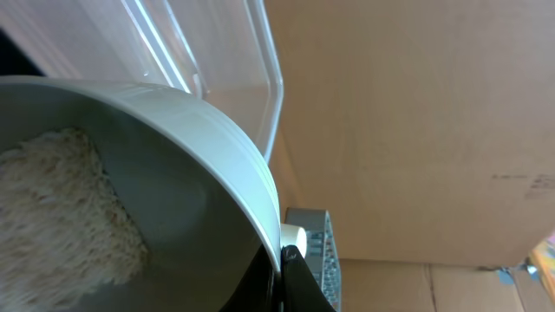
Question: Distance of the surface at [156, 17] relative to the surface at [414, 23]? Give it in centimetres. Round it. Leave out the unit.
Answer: 43

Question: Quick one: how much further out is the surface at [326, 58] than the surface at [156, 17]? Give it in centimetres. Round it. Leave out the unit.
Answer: 29

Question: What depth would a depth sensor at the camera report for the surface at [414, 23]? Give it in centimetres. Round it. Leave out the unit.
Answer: 49

